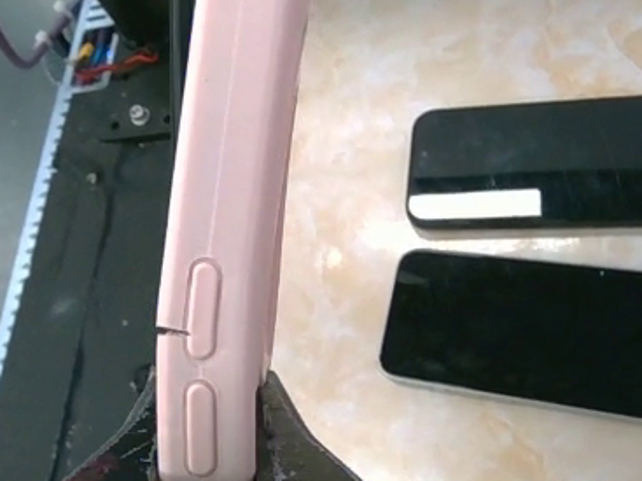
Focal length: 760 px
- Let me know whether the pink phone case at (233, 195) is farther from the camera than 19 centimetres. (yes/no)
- No.
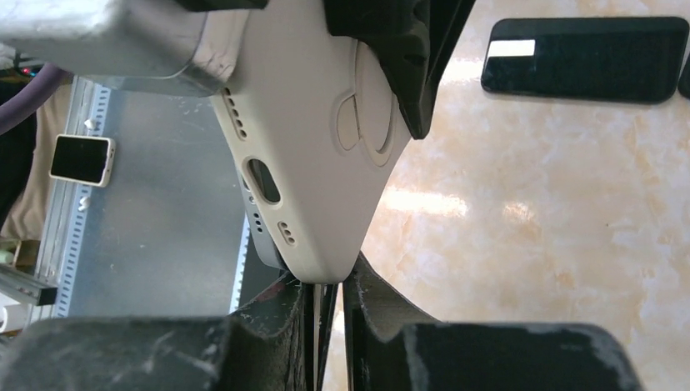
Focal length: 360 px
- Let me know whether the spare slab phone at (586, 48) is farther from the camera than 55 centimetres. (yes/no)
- No.
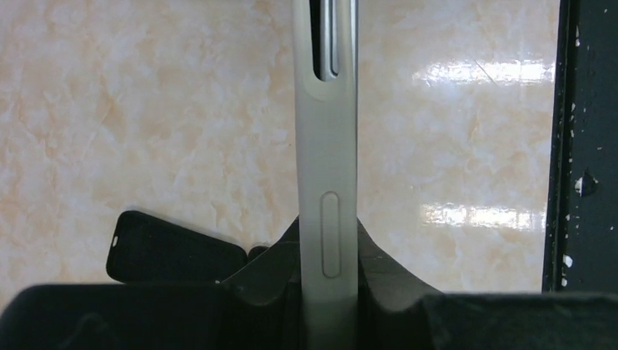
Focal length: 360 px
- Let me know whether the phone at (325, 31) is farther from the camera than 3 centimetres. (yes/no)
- Yes.
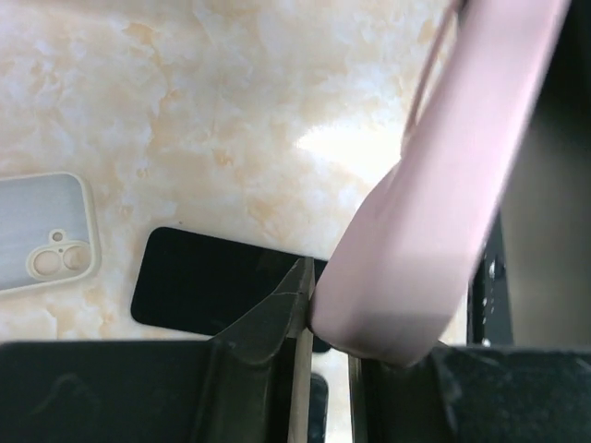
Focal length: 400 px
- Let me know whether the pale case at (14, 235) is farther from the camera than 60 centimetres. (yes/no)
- No.
